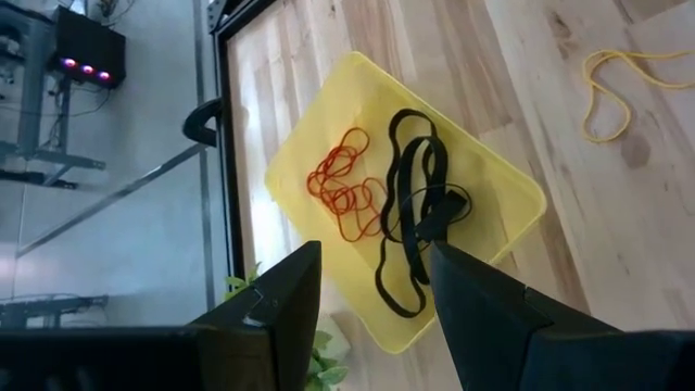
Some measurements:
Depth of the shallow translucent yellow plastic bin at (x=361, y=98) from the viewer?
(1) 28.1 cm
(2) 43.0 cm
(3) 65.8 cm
(2)
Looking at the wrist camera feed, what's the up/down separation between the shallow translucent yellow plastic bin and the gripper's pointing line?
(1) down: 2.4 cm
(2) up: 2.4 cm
(2)
